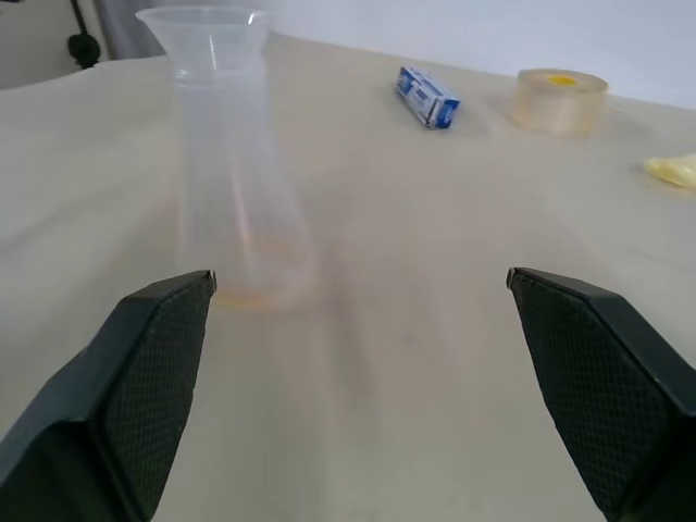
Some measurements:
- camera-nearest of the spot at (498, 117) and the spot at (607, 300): The spot at (607, 300).
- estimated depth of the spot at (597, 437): 2.7 inches.
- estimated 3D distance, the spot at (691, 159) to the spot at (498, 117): 8.1 inches.
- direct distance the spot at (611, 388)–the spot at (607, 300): 0.6 inches.
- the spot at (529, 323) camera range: 3.7 inches.
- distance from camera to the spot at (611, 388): 2.6 inches.
